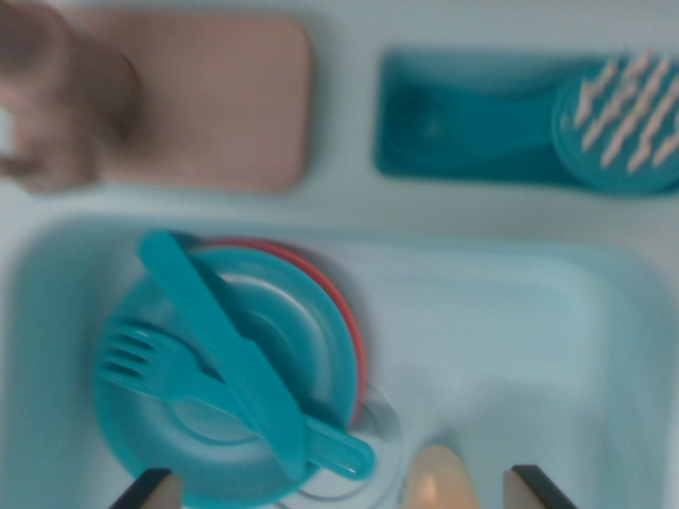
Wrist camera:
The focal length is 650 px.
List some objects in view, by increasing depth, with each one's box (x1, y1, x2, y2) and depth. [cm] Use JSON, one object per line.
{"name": "brown toy faucet", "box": [0, 0, 139, 192], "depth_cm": 14.6}
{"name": "blue scrub brush", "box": [384, 53, 679, 194], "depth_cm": 17.9}
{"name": "blue toy knife", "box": [139, 231, 308, 480], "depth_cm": 23.6}
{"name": "blue toy plate", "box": [94, 247, 358, 509], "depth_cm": 24.4}
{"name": "light blue toy sink", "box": [0, 0, 679, 509], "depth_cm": 25.0}

